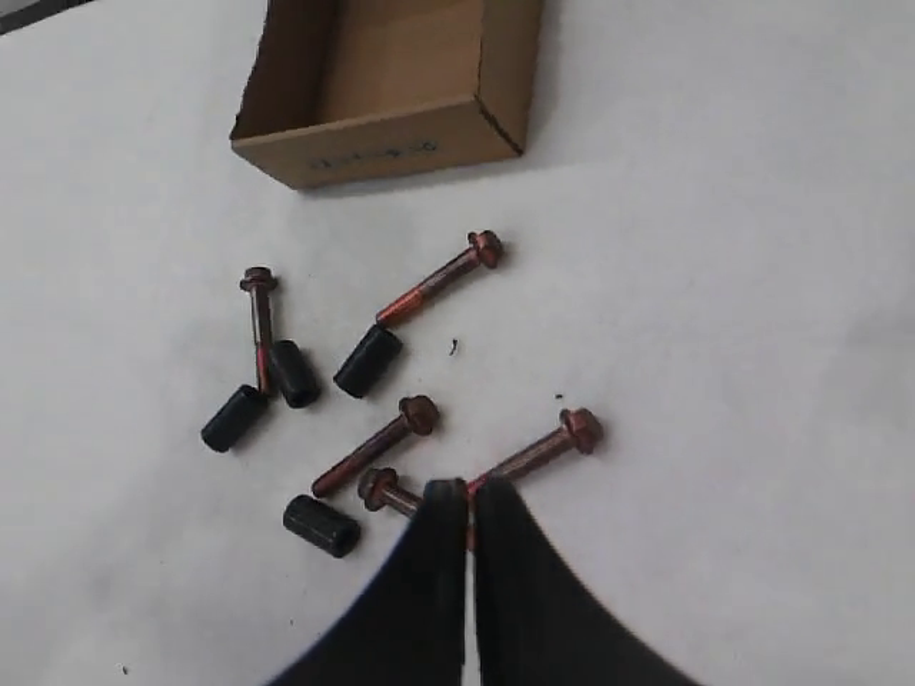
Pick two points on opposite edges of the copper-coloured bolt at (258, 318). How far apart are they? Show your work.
True size ≈ 6.6 cm
Edges: (258, 267), (258, 388)
Size in pixels = 388 - 267 = 121 px
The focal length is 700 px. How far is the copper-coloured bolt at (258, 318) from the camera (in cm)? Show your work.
Distance from the camera = focal length · true size / size in pixels = 700 · 6.6 / 121 = 38.2 cm
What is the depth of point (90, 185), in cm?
51.2
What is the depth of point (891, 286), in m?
0.249
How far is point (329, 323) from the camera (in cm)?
36.5
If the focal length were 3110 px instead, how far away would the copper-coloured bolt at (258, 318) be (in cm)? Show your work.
Distance from the camera = focal length · true size / size in pixels = 3110 · 6.6 / 121 = 169.6 cm
